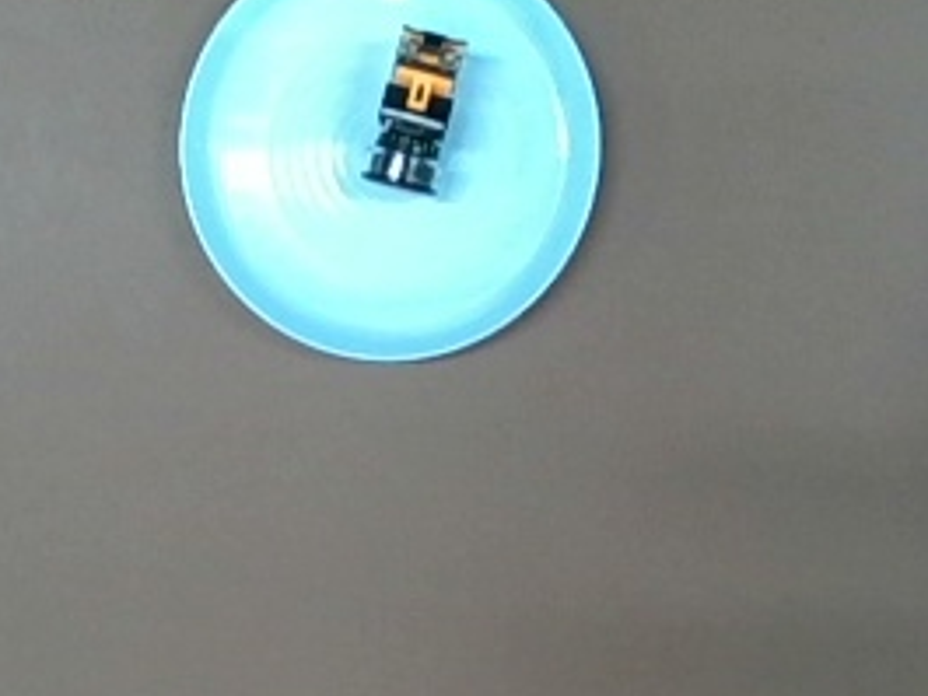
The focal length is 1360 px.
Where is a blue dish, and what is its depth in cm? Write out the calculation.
Location: (376, 274)
Endpoints: (180, 146), (600, 146)
Size in the image = 600 − 180 = 420 px
Actual size ≈ 18.5 cm
Distance from the camera = focal length × actual size ÷ size in the image = 1360 × 18.5 ÷ 420 = 59.9 cm
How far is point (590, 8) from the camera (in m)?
0.60
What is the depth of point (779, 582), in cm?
62.9
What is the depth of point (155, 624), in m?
0.65
